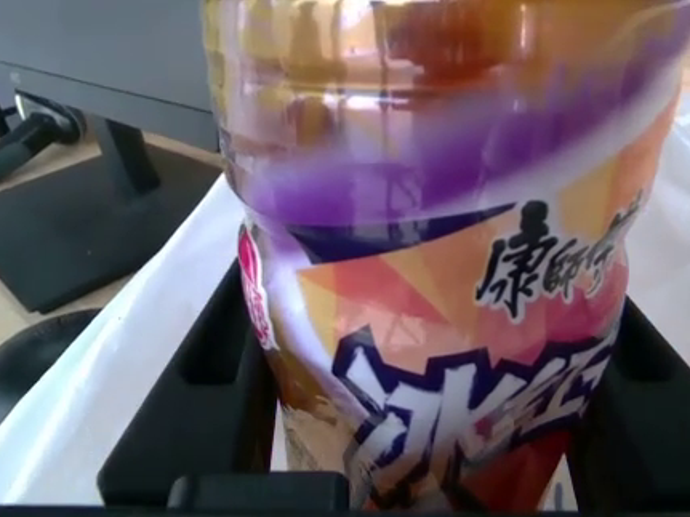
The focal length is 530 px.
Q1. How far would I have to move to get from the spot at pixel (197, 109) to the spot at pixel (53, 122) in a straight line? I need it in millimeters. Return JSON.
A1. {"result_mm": 384}

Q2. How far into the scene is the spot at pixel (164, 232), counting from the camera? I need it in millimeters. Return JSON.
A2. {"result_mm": 302}

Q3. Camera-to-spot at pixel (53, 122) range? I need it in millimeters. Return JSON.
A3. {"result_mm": 509}

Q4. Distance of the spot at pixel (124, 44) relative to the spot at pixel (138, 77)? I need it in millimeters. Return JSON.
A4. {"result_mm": 18}

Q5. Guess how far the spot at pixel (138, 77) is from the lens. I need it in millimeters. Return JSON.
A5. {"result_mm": 232}

